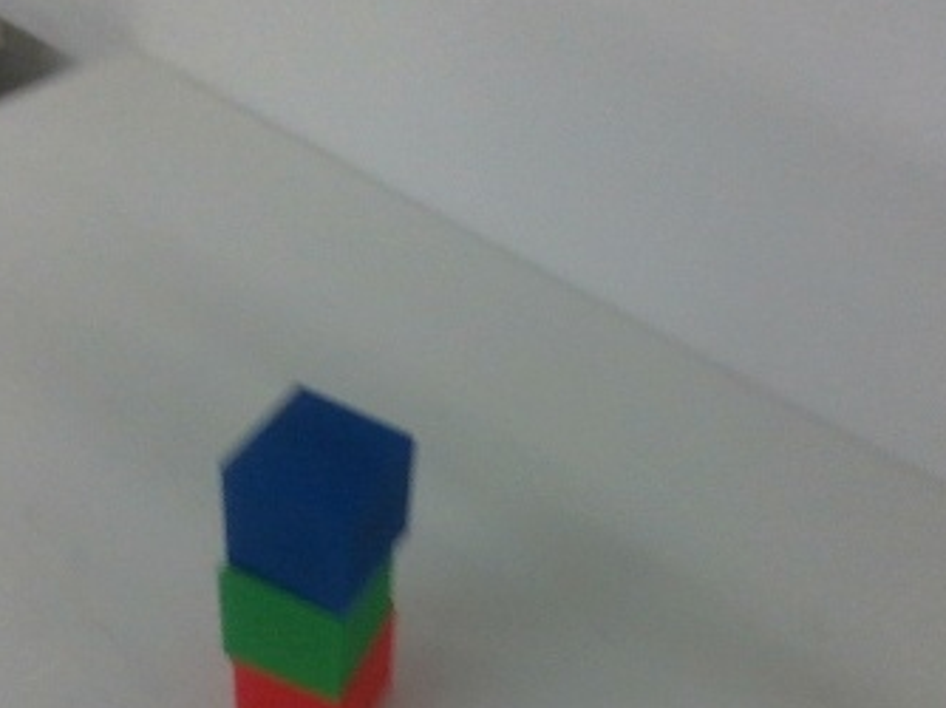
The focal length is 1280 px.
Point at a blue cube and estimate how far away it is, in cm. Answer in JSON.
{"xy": [318, 471], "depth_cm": 44.2}
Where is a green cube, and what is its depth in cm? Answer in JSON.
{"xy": [307, 644], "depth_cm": 47.8}
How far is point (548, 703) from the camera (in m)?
0.58
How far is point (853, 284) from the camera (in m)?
0.66
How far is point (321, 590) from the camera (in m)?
0.46
